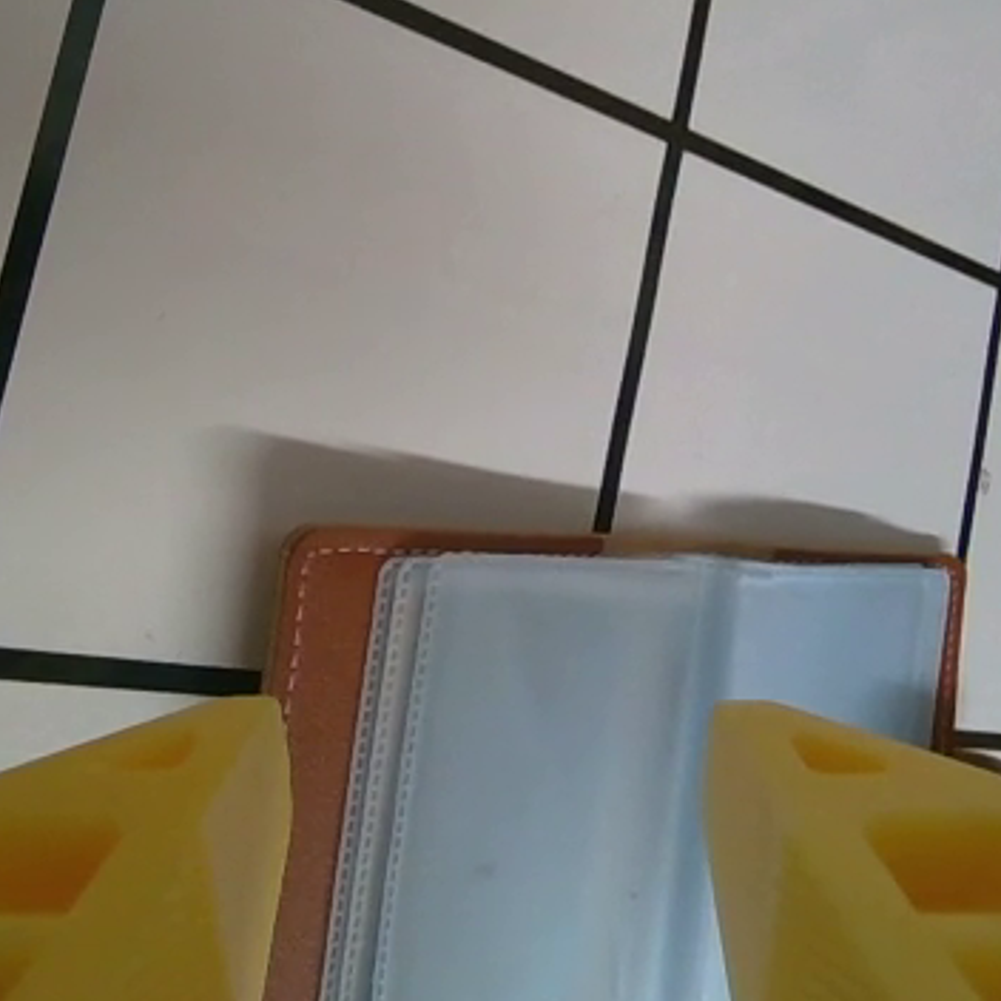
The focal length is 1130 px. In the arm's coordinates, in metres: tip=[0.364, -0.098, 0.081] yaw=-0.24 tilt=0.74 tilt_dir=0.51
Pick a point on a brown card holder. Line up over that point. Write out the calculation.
Brown card holder: at (319, 641)
Spot straight below the gripper: (203, 602)
Gap right in the image: about 0.016 m
Gap up in the image: about -0.005 m
Image right, in the arm's axes = (cos(yaw), sin(yaw)) = (cos(-0.24), sin(-0.24)) = (0.971, -0.238)
Image up, in the arm's axes = (-sin(yaw), cos(yaw)) = (0.238, 0.971)
Move = gap right * image right + gap up * image up = 0.016 * (0.971, -0.238) + (-0.005) * (0.238, 0.971) = (0.014, -0.009) m
New position = tip + move = (0.364, -0.098) + (0.014, -0.009) = (0.378, -0.107) m
Length of the move = sqrt(0.014^2 + (-0.009)^2) = 0.017 m
Lined up to begin with (within 0.02 m)? 0.017 < 0.02, so yes
